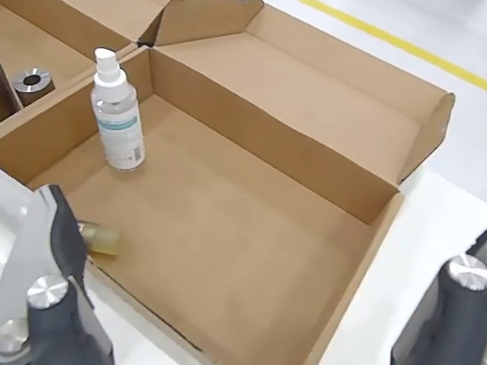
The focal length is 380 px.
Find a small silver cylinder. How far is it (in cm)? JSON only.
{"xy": [31, 83], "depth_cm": 40.4}
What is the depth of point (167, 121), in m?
0.454
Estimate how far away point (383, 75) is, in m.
0.546
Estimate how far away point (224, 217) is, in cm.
38.7
